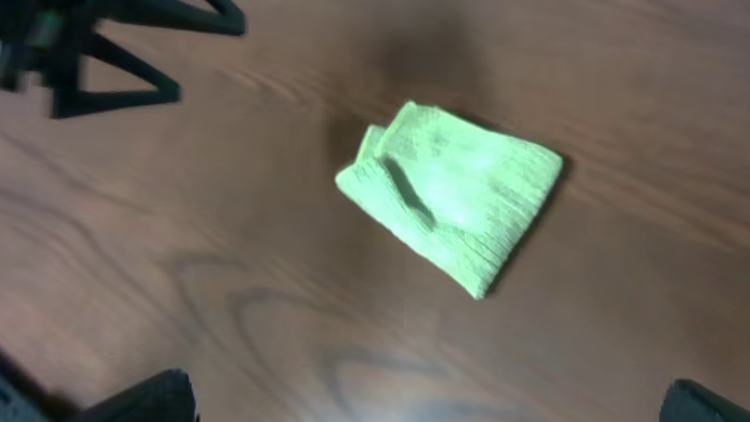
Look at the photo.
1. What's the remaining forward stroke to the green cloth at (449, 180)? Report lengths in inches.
12.1 in.
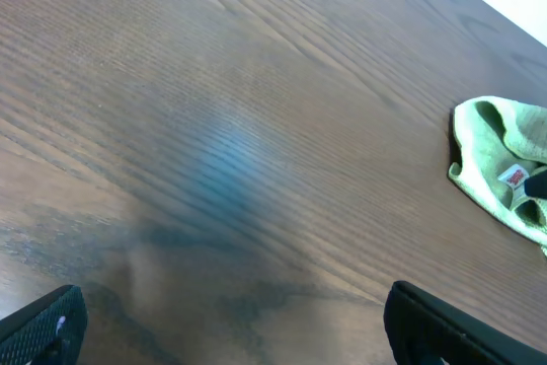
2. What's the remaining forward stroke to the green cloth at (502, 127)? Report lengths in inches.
10.4 in.
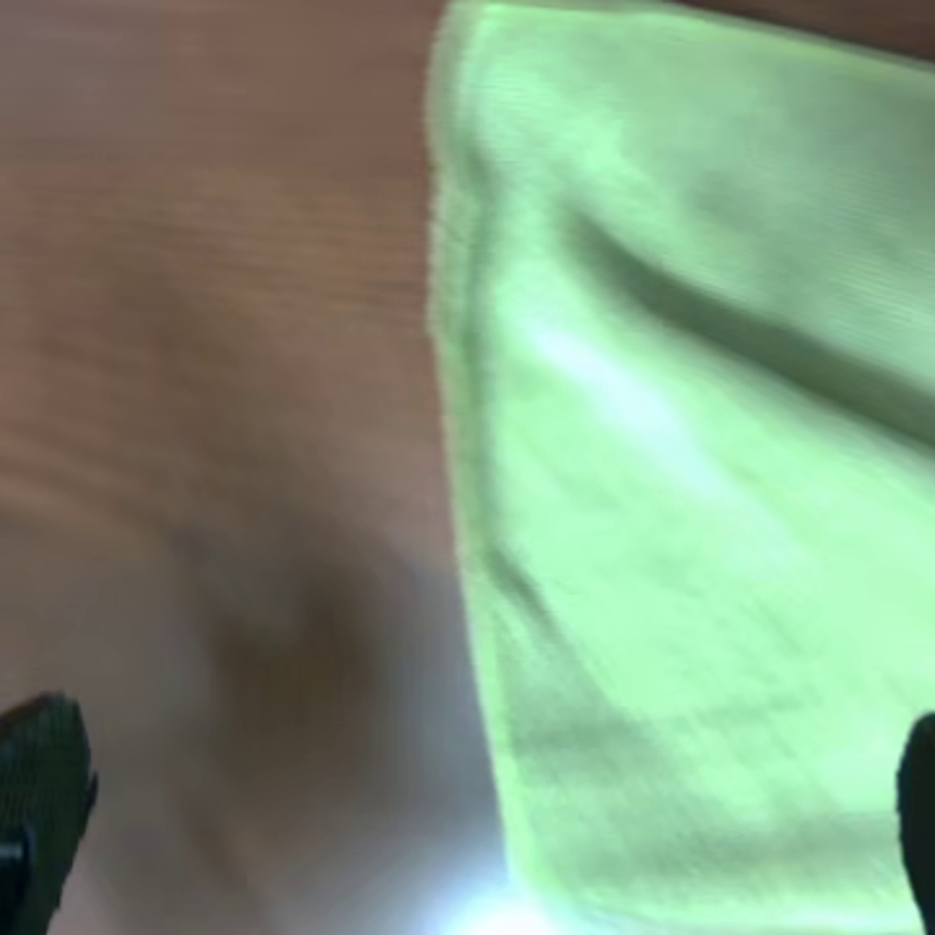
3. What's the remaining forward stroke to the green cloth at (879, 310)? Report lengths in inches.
6.5 in.
